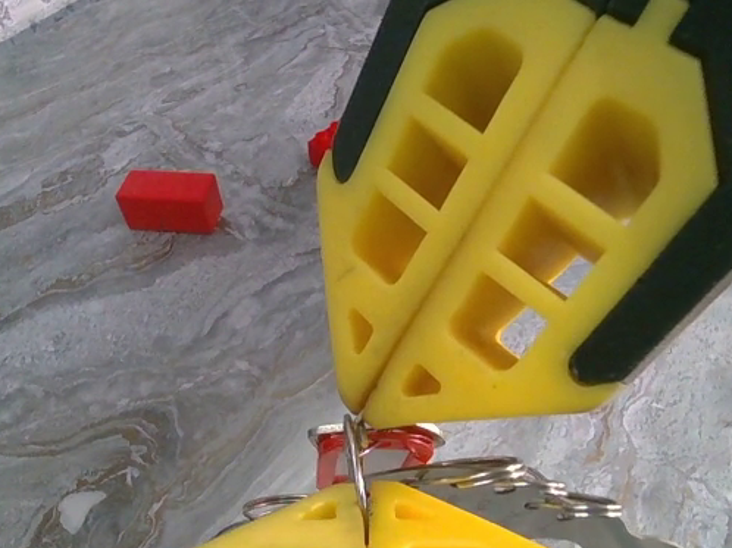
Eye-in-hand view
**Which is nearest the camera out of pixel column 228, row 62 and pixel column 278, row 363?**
Should be pixel column 278, row 363.

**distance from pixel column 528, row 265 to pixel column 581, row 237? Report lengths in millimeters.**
Around 11mm.

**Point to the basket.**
I don't see the basket anywhere in the frame.

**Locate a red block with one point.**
column 169, row 200

